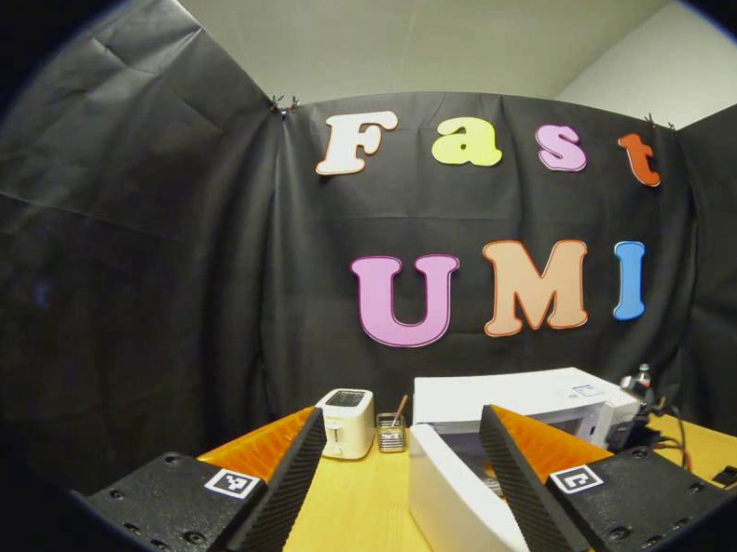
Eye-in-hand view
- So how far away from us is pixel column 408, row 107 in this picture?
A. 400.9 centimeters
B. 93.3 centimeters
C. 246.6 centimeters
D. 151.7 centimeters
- B
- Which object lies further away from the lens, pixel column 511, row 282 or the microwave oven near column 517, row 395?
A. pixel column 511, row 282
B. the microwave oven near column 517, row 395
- A
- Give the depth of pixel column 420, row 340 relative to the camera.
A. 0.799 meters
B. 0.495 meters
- A
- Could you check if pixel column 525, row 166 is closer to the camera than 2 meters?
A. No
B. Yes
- B
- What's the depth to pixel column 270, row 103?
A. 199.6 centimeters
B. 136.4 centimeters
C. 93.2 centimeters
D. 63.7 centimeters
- C
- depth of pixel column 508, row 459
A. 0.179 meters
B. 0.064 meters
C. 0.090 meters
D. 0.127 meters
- C
